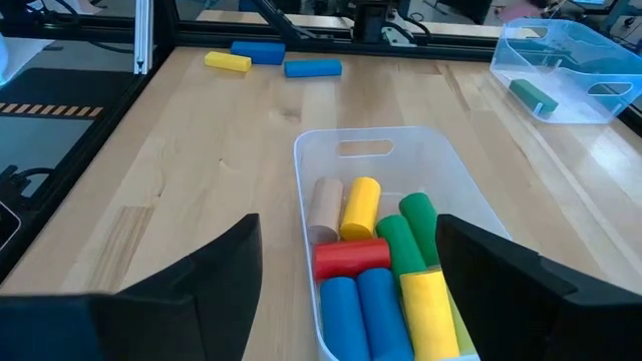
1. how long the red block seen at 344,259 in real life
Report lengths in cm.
6.1cm.
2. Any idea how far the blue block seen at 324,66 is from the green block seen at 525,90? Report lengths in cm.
31.0cm.
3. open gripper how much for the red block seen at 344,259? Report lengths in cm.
2.7cm.
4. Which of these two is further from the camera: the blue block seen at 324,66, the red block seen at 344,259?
The blue block.
